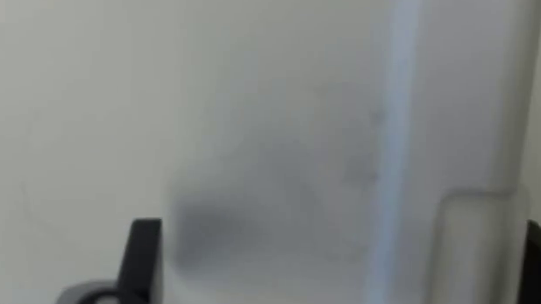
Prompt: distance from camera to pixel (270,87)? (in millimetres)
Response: 151 millimetres

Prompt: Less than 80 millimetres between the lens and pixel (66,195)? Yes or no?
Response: no

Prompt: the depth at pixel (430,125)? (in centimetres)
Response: 14.3 centimetres

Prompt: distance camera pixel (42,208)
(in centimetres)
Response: 17.2 centimetres

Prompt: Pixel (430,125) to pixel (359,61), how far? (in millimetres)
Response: 21 millimetres

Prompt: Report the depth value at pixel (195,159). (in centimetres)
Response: 16.0 centimetres

